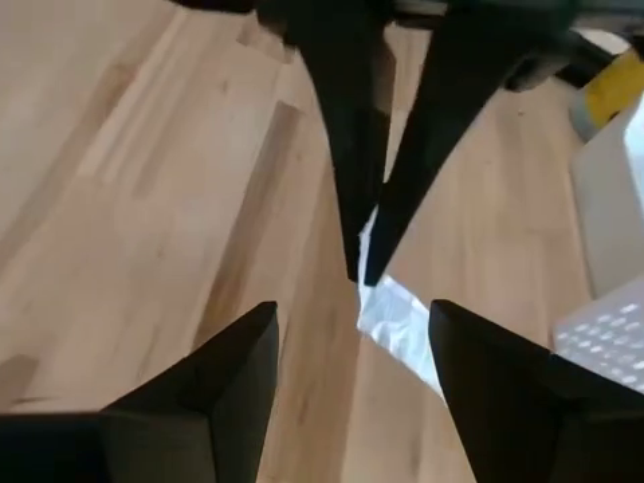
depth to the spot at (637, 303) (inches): 9.5
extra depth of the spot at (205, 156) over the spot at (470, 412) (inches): 7.1
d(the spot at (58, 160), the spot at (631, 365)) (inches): 12.8
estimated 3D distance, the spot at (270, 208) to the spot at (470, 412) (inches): 7.8
